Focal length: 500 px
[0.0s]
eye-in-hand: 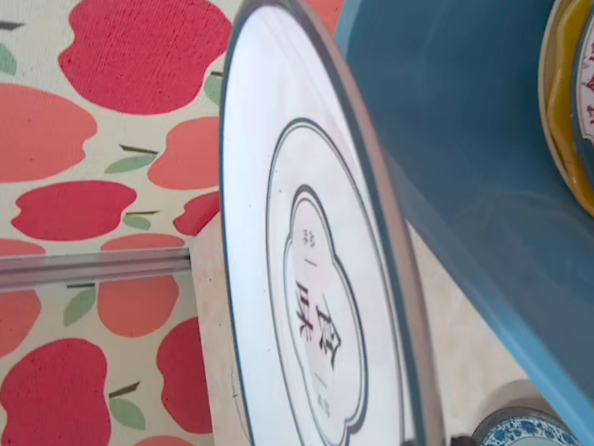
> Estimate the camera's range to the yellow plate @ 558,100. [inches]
10.2 inches.
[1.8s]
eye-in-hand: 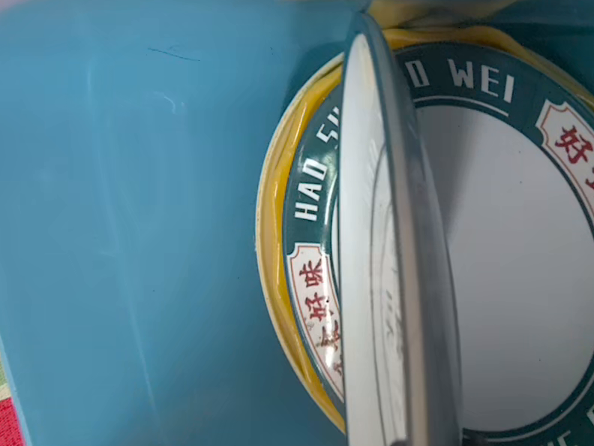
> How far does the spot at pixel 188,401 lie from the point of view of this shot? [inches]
11.9 inches.
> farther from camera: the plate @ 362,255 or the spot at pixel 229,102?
The spot at pixel 229,102.
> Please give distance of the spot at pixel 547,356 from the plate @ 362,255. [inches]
3.5 inches.
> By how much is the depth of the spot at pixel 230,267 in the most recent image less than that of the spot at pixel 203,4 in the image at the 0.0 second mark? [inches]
7.1 inches.
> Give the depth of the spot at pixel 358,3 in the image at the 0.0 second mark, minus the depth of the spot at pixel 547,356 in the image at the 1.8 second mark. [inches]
2.7 inches.
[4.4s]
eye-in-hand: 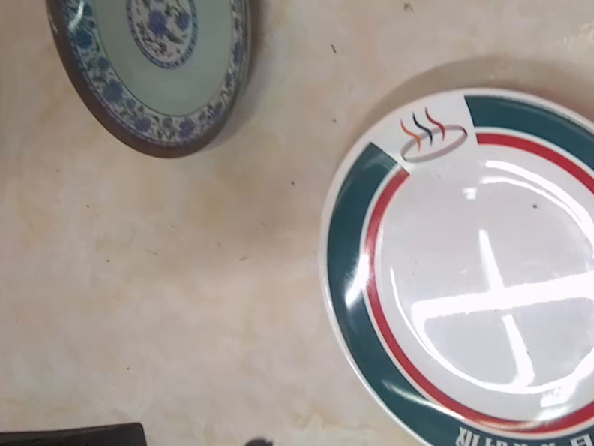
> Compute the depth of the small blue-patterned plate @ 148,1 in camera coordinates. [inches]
12.3 inches.
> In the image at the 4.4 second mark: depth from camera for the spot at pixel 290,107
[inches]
10.9 inches.
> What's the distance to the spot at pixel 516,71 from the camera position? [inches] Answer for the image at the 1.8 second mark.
6.2 inches.
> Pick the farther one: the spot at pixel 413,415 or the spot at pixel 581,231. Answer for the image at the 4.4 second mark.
The spot at pixel 413,415.
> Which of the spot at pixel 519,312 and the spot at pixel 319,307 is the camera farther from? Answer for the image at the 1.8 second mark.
The spot at pixel 319,307.
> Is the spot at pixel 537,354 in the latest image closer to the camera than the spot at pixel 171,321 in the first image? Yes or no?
Yes.
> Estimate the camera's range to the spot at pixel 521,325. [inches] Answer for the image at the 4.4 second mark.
9.1 inches.
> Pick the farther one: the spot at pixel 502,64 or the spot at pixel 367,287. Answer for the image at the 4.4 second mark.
The spot at pixel 367,287.
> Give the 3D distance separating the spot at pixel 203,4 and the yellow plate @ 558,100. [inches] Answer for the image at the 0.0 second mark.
13.6 inches.
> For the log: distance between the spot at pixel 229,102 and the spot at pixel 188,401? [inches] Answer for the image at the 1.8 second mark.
5.9 inches.
